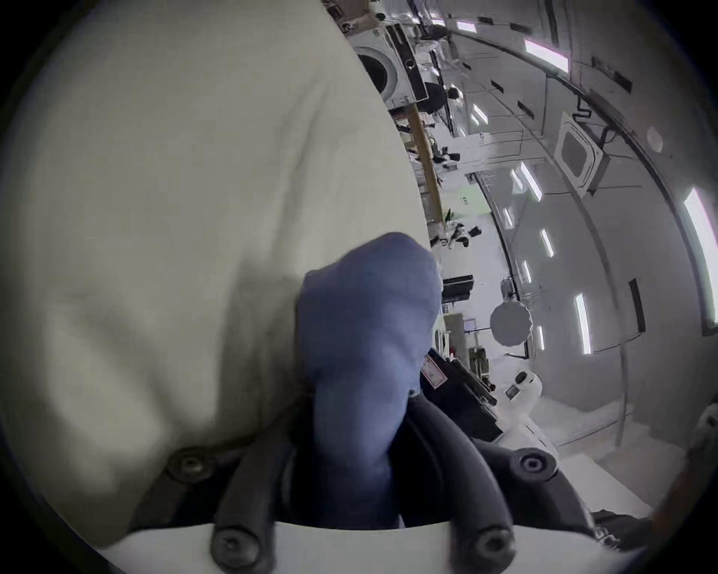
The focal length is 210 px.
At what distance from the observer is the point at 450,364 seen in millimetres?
204

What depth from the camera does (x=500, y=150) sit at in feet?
16.12

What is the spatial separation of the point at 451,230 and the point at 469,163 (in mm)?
3640

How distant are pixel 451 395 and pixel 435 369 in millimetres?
34

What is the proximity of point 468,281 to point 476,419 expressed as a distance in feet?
17.79

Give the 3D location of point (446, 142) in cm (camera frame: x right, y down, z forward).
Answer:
(279.9, -466.2, 543.5)

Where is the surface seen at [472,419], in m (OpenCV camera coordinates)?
(0.107, 0.125, 0.159)

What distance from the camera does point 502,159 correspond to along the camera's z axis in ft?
16.86

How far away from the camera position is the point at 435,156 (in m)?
3.74

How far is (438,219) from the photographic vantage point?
7.895ft

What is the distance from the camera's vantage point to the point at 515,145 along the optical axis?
15.018ft

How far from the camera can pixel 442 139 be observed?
18.075 ft

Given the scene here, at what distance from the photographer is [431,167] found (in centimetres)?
162.7

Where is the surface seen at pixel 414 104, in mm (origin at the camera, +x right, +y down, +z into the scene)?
(384, -1272, 1080)

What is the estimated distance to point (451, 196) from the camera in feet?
16.38

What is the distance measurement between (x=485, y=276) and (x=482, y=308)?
0.89 metres

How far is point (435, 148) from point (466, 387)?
5.50 meters
